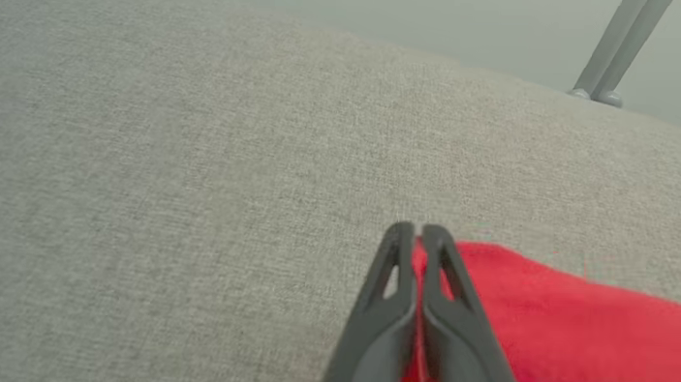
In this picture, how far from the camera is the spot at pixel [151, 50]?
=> 25.9 centimetres.
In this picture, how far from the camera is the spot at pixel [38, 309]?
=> 14.7 centimetres.
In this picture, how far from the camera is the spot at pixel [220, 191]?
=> 19.1 centimetres.
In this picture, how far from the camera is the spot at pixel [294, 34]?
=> 30.7 centimetres.
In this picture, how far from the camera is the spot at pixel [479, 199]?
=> 21.2 centimetres.
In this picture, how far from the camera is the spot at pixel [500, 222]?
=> 20.2 centimetres.
